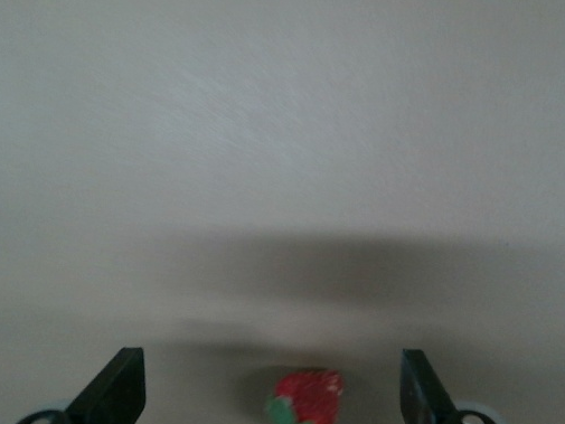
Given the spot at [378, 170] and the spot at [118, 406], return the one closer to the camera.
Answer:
The spot at [118, 406].
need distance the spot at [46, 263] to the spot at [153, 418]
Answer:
About 10 cm.
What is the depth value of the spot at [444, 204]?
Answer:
About 21 cm.
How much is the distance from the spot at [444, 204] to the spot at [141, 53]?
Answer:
About 17 cm.
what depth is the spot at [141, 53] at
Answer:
About 21 cm.
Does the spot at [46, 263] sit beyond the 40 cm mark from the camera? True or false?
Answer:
False.
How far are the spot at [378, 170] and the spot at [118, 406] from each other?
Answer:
About 14 cm.
